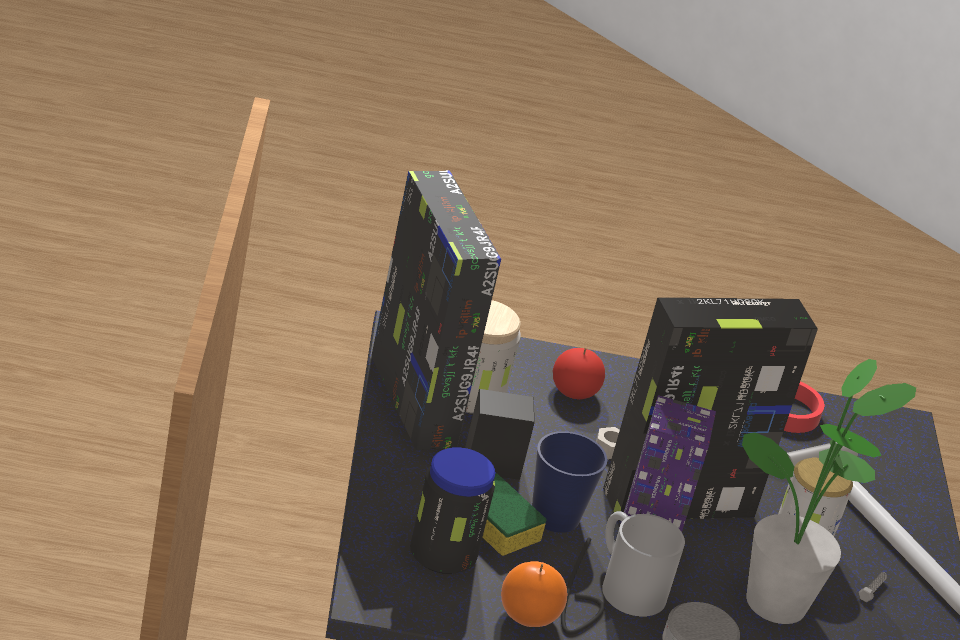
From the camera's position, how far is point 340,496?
4.120 meters

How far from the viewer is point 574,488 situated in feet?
8.561

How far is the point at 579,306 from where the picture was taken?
15.796ft

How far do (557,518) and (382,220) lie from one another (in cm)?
237.5

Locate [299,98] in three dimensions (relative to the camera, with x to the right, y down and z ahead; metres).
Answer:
(-0.439, -0.539, 5.341)

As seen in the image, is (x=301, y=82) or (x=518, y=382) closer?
(x=518, y=382)

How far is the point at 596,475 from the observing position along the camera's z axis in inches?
102.73

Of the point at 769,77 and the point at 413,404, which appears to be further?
the point at 769,77

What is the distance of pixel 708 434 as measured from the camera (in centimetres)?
254.2

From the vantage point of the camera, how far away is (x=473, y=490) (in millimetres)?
2487

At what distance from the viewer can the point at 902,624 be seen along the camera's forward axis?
264.0 centimetres

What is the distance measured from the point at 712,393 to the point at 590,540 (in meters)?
0.232

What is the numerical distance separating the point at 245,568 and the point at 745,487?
1.417 meters

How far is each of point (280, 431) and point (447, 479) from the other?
5.889ft

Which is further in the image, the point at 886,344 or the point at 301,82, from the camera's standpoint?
the point at 301,82

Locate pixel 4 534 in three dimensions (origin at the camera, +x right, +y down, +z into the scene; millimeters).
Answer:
(-835, 377, 3857)

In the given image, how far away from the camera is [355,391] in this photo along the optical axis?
14.437ft

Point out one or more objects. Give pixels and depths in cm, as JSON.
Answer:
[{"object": "cup", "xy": [566, 478], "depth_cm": 259.9}, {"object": "box", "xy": [671, 460], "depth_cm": 254.7}]
